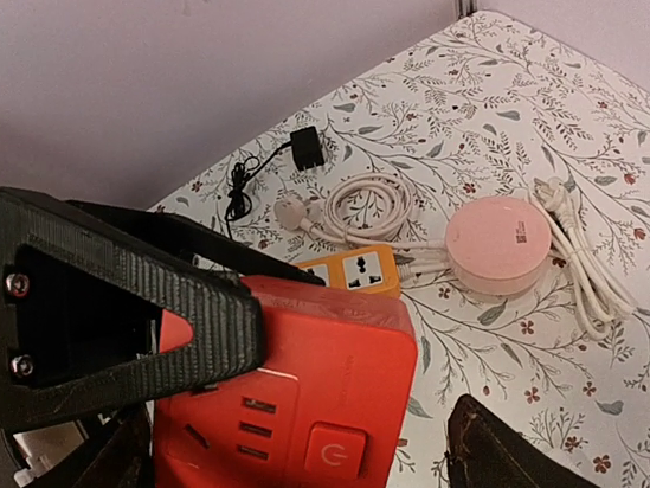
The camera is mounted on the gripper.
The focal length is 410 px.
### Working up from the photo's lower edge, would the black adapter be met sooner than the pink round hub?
no

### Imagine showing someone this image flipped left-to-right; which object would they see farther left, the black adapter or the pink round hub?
the pink round hub

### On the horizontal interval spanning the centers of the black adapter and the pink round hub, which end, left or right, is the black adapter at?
left

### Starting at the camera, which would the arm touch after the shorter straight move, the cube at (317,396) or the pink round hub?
the cube

